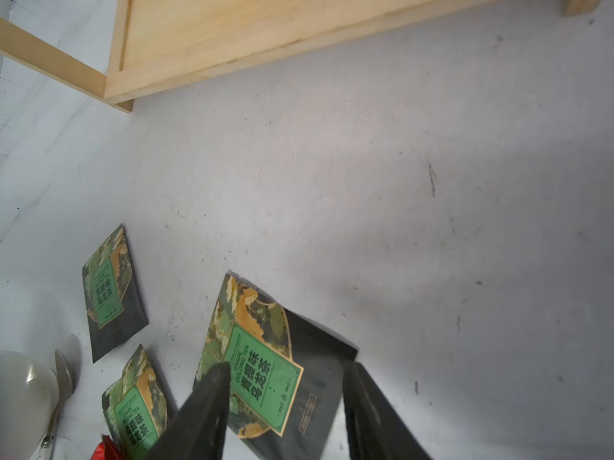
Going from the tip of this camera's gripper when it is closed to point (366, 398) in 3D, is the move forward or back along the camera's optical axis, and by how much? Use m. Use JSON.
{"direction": "back", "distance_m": 0.019}

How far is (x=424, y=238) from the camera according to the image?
0.394ft

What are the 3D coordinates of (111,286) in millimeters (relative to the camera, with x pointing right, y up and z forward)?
(-173, -47, 213)

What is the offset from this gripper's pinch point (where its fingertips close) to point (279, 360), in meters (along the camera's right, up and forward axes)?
(-0.008, -0.017, 0.046)

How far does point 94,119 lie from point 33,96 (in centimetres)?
20.7

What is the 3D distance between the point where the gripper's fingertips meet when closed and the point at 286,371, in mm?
49

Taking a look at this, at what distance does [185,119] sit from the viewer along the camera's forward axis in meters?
0.197

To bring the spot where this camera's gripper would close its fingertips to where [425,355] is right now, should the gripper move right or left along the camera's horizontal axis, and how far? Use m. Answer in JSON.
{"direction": "right", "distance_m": 0.058}

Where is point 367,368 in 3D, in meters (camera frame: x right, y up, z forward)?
(0.028, -0.061, 0.125)

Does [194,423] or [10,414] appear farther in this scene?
[10,414]

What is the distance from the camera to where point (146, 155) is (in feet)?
0.702

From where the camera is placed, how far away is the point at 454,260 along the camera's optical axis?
0.115m

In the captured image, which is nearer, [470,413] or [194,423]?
[194,423]

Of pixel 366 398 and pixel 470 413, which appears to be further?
pixel 470 413

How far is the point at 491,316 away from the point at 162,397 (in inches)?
8.05

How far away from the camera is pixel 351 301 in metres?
0.131

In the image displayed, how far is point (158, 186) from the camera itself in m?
0.203

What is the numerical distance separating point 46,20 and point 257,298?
20.86 inches

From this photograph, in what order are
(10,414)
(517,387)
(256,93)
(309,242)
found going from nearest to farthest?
(517,387) → (309,242) → (256,93) → (10,414)

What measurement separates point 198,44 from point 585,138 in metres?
0.199

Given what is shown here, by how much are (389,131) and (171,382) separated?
20.7 centimetres

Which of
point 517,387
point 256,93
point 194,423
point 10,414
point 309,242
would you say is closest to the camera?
point 194,423

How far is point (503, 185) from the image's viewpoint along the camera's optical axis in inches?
4.36

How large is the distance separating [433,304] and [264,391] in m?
0.100

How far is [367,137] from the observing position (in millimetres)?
135

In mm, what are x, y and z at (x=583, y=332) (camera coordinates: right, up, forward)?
(96, -33, 98)

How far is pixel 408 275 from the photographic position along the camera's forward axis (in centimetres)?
12.1
